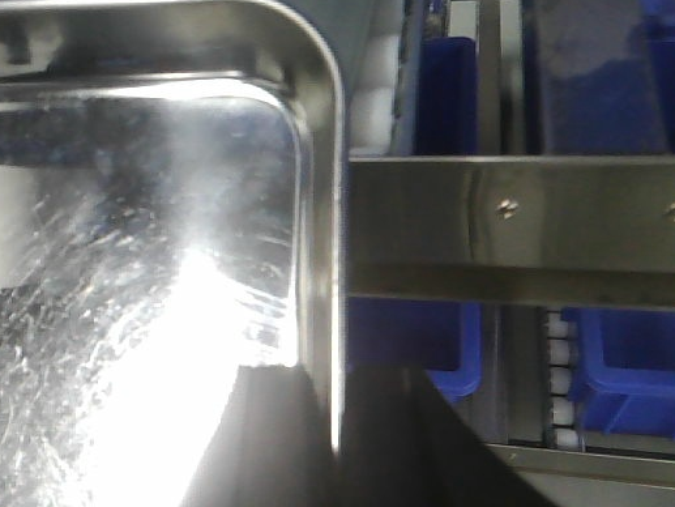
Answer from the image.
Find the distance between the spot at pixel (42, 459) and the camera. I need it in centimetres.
From the lens, the spot at pixel (42, 459) is about 14.9 centimetres away.

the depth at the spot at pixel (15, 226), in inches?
Looking through the camera, the spot at pixel (15, 226) is about 6.4 inches away.

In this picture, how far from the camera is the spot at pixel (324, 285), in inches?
The spot at pixel (324, 285) appears at a camera distance of 6.0 inches.

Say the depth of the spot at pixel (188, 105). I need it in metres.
Along the camera's viewing axis, the spot at pixel (188, 105) is 0.167 metres out.

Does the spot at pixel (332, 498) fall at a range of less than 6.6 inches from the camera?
Yes.

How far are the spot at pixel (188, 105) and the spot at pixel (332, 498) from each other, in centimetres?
Measured point to point, the spot at pixel (188, 105) and the spot at pixel (332, 498) are 11.7 centimetres apart.

